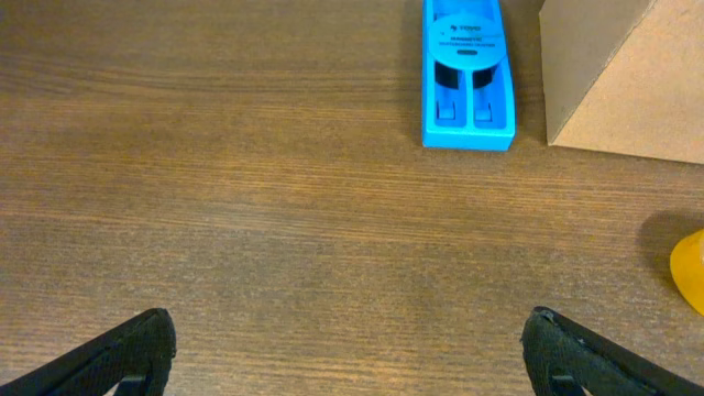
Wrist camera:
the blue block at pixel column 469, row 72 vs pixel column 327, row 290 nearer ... Pixel column 327, row 290
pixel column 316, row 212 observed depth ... 21.1 centimeters
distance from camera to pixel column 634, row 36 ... 15.1 centimeters
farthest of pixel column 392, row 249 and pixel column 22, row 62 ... Pixel column 22, row 62
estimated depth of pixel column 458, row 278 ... 18.8 centimeters
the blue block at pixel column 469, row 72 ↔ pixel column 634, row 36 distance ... 8.7 centimeters
